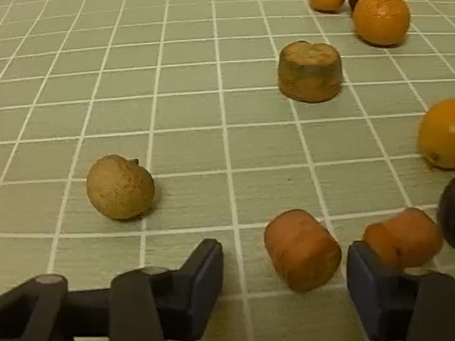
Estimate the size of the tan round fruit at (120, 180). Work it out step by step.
True size ~ 2.5 cm
Edges: (120, 155), (120, 219)
Apparent size = 219 - 155 = 64 px
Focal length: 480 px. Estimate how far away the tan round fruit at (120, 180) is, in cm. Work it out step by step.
Distance = focal length * true size / apparent size = 480 * 2.5 / 64 = 18.8 cm
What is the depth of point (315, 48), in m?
0.270
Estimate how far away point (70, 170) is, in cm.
21.3
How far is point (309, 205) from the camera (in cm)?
20.4
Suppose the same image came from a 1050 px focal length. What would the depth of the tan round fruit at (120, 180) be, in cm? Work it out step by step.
Distance = focal length * true size / apparent size = 1050 * 2.5 / 64 = 41.0 cm
